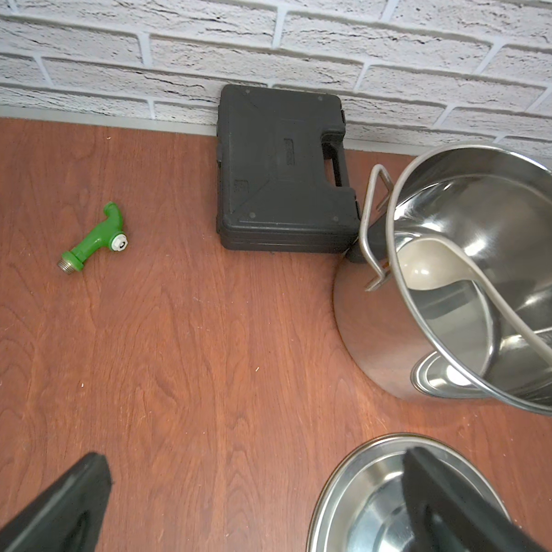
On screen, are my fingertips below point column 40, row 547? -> No.
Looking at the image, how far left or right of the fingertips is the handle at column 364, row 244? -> About 92 millimeters to the right, I think.
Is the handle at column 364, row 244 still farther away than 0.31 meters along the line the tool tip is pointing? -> No.
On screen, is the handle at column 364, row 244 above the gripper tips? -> Yes.
